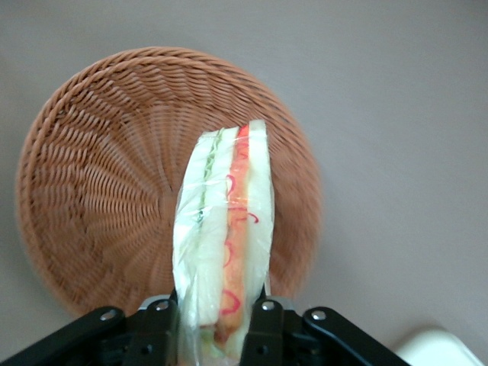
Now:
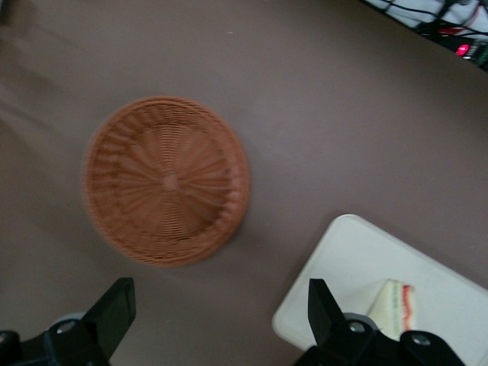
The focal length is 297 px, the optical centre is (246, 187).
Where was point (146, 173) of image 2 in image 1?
[136, 178]
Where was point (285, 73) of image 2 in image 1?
[431, 76]
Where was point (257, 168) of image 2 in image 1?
[327, 224]
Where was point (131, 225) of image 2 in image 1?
[90, 257]
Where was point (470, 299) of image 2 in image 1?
out of view
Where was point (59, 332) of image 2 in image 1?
on the gripper
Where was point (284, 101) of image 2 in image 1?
[411, 126]
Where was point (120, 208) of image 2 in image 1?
[77, 224]
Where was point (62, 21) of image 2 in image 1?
out of view
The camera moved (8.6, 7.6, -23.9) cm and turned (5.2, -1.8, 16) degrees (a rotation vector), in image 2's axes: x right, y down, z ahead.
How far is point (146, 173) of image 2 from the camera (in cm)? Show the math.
In image 1: (136, 178)
Lens distortion: small
Corrected for the turn = (136, 178) rotated by (-5.2, 1.8, -16) degrees = (151, 234)
Disparity in y = 234 − 173 = 61 px
Pixels from centre = 234 − 187 = 47 px
Depth = (focal length × move down − pixels from centre × move ahead) ÷ disparity = (297 × 7.6 − 47 × (-23.9)) ÷ 61 = (2257.2 − (-1123.3)) ÷ 61 = 3380.5 ÷ 61 = 55.4 cm
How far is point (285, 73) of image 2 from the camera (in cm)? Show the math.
In image 1: (431, 76)
Lens distortion: small
Corrected for the turn = (431, 76) rotated by (-5.2, 1.8, -16) degrees = (403, 57)
Disparity in x = 403 − 285 = 118 px
Pixels from centre = 403 − 246 = 157 px
Depth = (focal length × move right − pixels from centre × move ahead) ÷ disparity = (297 × 8.6 − 157 × (-23.9)) ÷ 118 = (2554.2 − (-3752.3)) ÷ 118 = 6306.5 ÷ 118 = 53.4 cm
